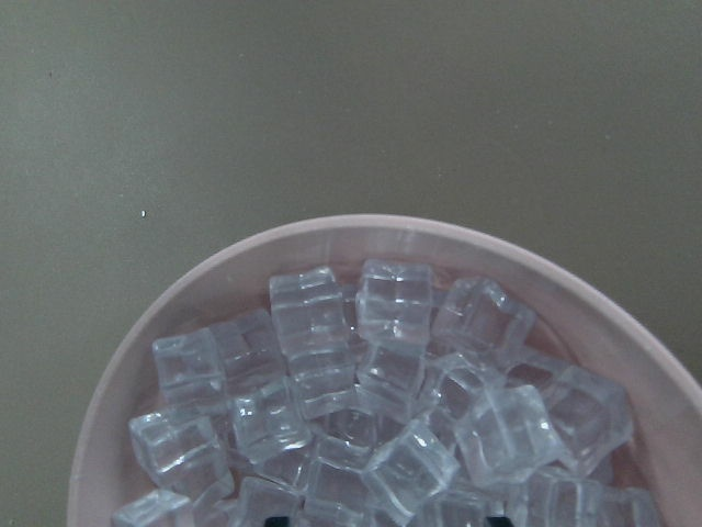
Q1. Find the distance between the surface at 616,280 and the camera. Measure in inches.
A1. 8.2

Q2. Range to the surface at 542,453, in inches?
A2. 5.9

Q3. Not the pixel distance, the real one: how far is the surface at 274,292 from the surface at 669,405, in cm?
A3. 12.4

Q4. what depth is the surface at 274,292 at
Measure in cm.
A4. 18.0

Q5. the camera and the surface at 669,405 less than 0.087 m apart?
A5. Nope.

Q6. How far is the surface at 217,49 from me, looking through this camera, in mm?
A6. 278

